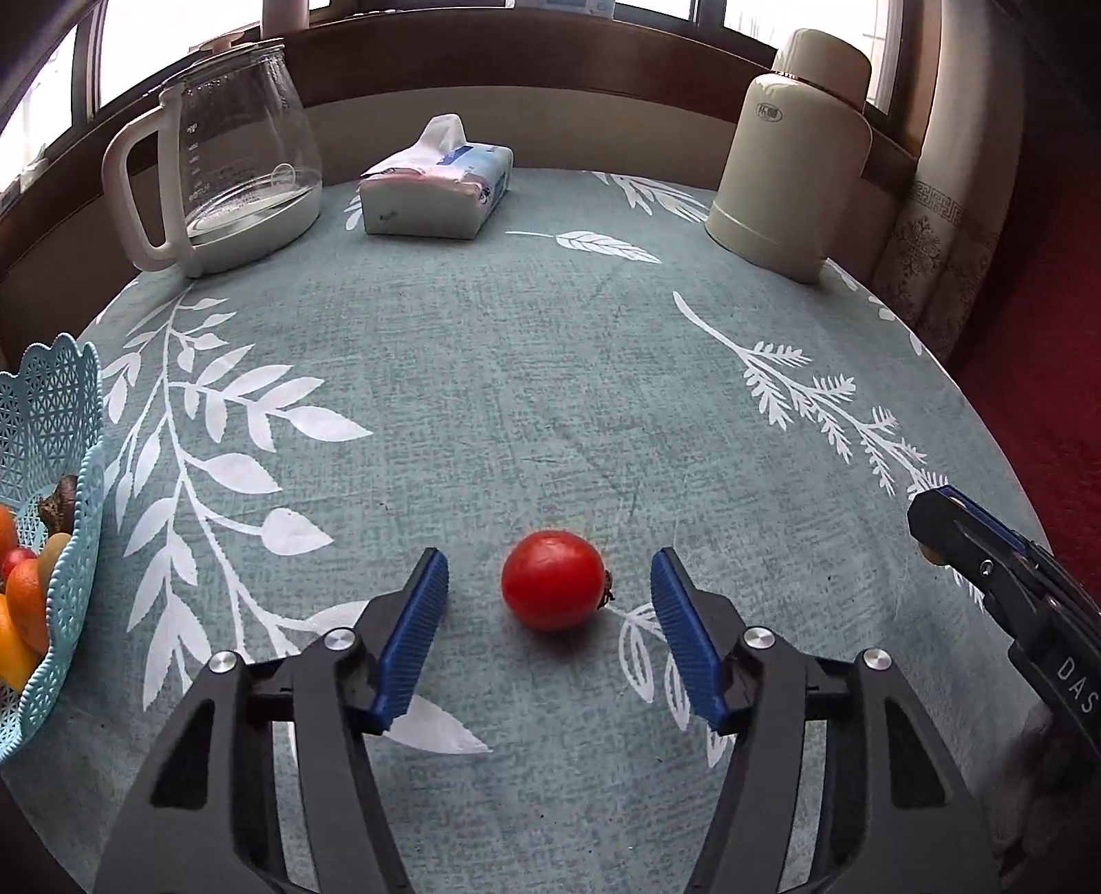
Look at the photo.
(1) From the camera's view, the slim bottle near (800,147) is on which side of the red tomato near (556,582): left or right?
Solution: Right
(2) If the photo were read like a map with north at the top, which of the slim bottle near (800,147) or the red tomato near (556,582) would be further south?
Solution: The red tomato
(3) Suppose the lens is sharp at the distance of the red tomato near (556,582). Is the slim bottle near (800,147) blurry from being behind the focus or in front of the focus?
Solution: Behind the focus
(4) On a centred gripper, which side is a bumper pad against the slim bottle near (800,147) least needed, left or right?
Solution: Left
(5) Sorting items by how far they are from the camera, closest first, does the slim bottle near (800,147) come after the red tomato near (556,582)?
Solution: Yes
